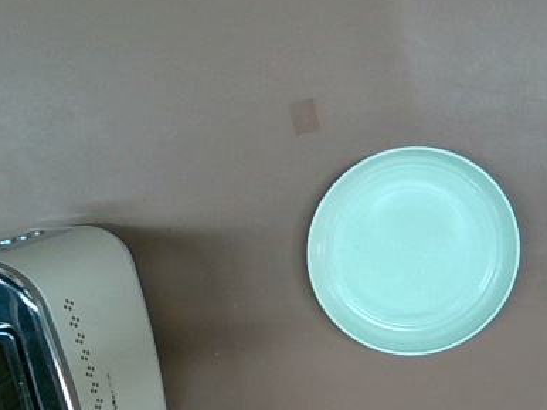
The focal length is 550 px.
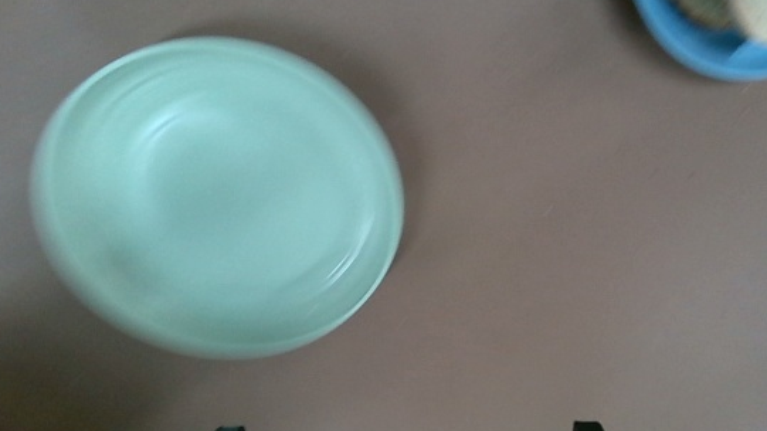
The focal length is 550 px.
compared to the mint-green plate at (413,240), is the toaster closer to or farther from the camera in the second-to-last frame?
Closer
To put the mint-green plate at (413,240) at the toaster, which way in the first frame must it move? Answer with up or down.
Down
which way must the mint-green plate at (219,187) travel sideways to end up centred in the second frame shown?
Right
